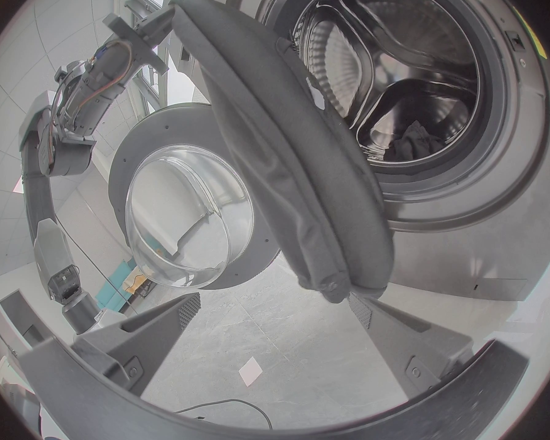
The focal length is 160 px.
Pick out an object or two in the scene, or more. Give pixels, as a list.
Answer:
- cable (232, 400)
- small white scrap (251, 370)

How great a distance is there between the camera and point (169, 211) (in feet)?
0.908

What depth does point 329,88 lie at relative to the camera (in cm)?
37.1

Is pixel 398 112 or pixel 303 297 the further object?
pixel 303 297

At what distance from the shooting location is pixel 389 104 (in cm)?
30.3

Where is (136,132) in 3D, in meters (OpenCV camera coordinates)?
(-0.277, -0.175, 0.227)

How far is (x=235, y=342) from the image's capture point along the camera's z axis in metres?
0.520

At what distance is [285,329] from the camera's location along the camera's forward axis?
0.464m

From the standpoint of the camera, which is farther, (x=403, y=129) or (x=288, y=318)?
(x=288, y=318)

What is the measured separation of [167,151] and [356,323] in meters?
0.596

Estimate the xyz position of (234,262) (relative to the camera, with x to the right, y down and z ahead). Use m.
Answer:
(-0.097, 0.102, 0.368)

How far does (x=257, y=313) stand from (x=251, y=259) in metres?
0.350

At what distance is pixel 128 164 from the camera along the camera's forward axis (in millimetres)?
247

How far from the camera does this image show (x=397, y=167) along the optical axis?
229 millimetres

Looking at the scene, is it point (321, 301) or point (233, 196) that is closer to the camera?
point (233, 196)

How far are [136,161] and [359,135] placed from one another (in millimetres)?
608

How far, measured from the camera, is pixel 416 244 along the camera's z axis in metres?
0.233
